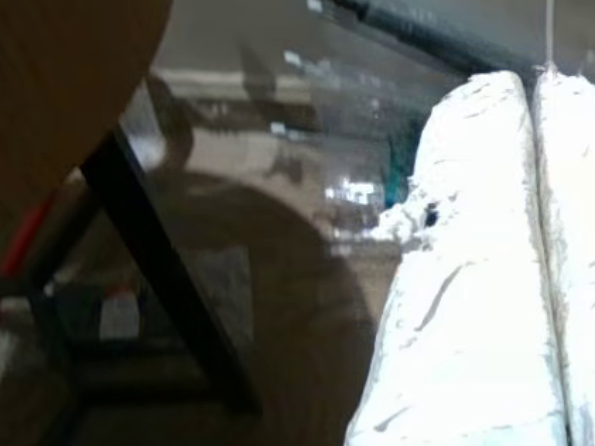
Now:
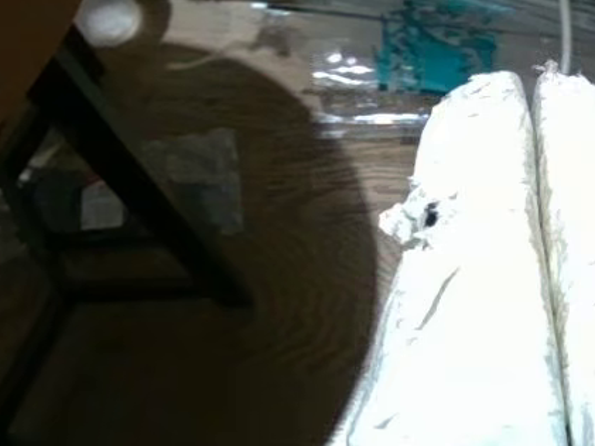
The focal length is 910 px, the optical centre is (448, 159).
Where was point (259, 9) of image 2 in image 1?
[276, 134]
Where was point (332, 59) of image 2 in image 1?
[342, 181]
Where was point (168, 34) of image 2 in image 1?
[190, 163]
